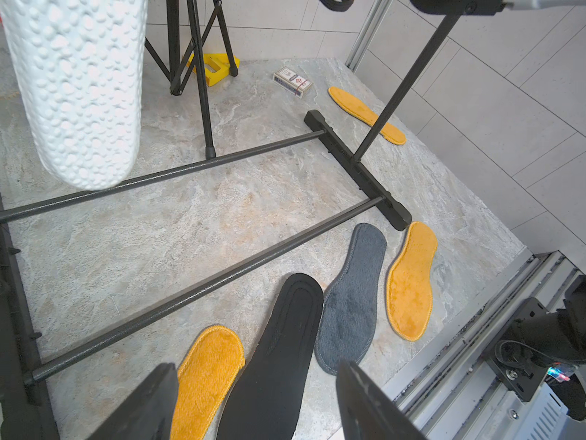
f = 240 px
* **gripper-frame offset to the black insole seen at column 262, row 407:** 0.4 centimeters right, 19.2 centimeters down, 9.5 centimeters forward
* **the yellow insole seen at column 408, row 289 depth:** 39.7 centimeters
* **TCP lateral offset to the yellow insole seen at column 408, row 289:** 24.4 centimeters right
